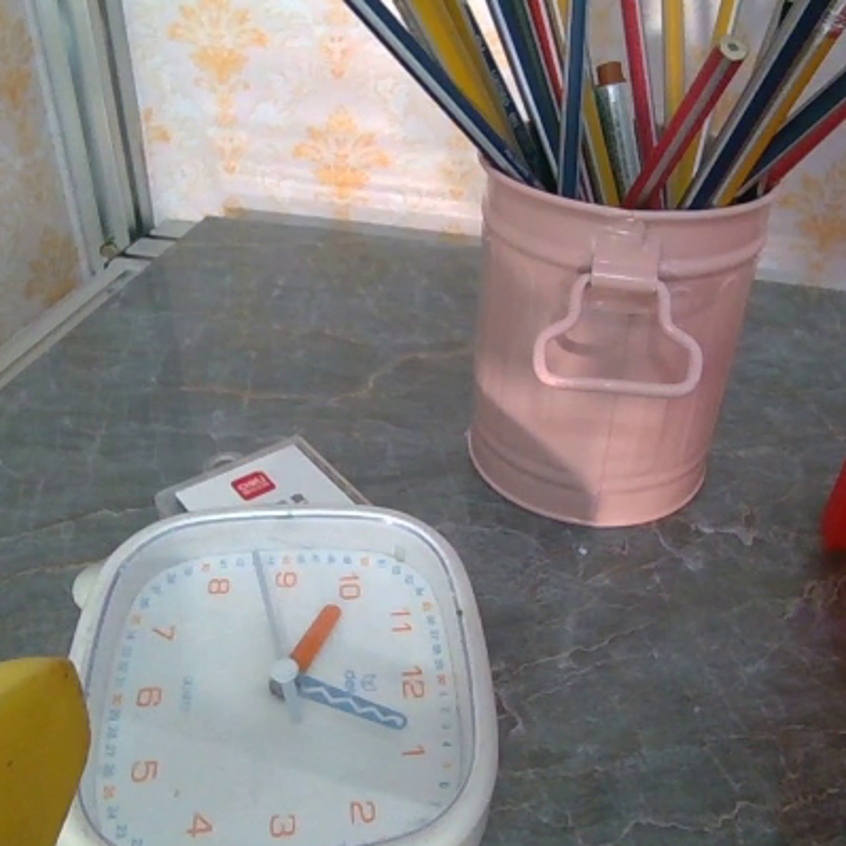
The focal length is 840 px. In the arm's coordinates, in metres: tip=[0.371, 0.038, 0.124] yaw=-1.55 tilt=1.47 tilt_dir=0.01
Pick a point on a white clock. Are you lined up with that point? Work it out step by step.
White clock: at (285, 711)
Where the gripper would land if lowered vertically: below the picture
Error right in the picture ≈ -0.036 m
Error up in the picture ≈ 0.056 m
Picture right, in the arm's axes = (cos(yaw), sin(yaw)) = (cos(-1.55), sin(-1.55)) = (0.021, -1.000)
Picture up, in the arm's axes = (-sin(yaw), cos(yaw)) = (1.000, 0.021)
Move = error right * picture right + error up * picture up = -0.036 * (0.021, -1.000) + 0.056 * (1.000, 0.021) = (0.055, 0.037) m
Target = tip + move = (0.371, 0.038) + (0.055, 0.037) = (0.426, 0.075) m
Distance to move = sqrt(0.055^2 + 0.037^2) = 0.066 m
Lined up (within 0.02 m)? 0.066 >= 0.02, so no
